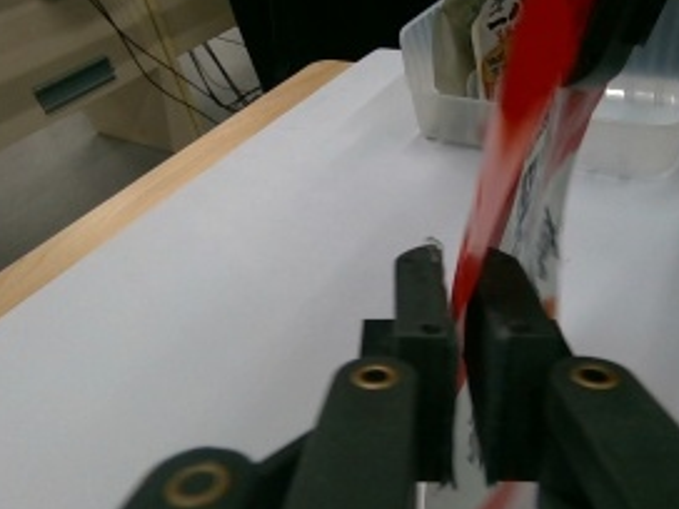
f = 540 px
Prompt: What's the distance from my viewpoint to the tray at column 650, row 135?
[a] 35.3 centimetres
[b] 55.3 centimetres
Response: a

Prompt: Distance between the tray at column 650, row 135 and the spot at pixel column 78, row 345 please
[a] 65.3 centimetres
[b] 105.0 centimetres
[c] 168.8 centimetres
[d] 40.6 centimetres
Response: d

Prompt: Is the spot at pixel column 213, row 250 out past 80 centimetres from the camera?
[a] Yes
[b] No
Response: b

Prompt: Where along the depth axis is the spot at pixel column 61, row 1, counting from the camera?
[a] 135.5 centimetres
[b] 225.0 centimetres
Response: a

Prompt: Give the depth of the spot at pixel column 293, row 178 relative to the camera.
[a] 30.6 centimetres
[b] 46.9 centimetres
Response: b

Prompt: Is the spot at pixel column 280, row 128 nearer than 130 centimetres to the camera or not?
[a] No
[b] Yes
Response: b

